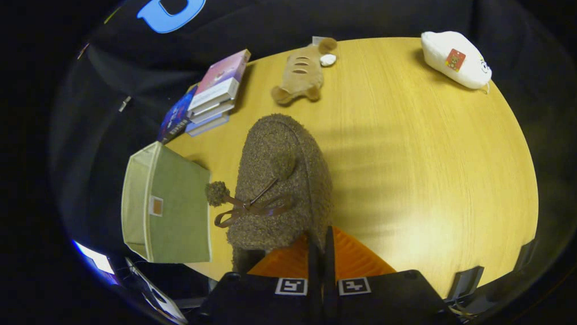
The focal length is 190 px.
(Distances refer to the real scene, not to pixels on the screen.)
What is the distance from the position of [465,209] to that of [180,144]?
802mm

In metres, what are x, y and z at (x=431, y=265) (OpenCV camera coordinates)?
(0.211, 0.195, 0.186)

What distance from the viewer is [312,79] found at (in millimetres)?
387

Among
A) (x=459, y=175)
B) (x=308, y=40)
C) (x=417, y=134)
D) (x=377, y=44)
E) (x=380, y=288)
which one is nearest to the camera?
(x=380, y=288)

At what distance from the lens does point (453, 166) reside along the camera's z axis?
0.746ft

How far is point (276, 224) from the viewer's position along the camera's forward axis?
0.12 m

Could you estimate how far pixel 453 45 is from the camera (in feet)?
0.62

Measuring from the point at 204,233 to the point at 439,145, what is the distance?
0.54 meters

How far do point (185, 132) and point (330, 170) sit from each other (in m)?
0.49

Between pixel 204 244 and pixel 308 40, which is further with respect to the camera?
pixel 308 40

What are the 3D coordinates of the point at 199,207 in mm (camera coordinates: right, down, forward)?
(-212, 119, 395)

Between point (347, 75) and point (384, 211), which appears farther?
point (347, 75)

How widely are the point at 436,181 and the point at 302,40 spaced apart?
684 millimetres

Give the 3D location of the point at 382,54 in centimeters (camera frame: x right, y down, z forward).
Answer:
(24.6, -34.8, 39.2)

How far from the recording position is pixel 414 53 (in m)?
0.35

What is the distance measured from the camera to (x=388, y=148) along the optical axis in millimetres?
296

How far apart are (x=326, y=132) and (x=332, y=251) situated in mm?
300

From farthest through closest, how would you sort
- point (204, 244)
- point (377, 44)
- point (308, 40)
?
point (308, 40) > point (377, 44) > point (204, 244)

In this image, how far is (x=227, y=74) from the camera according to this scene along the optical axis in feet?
1.56

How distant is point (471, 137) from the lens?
0.22 metres

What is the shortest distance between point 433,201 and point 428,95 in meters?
0.26

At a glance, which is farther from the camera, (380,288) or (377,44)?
(377,44)

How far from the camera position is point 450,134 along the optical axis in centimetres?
24.7
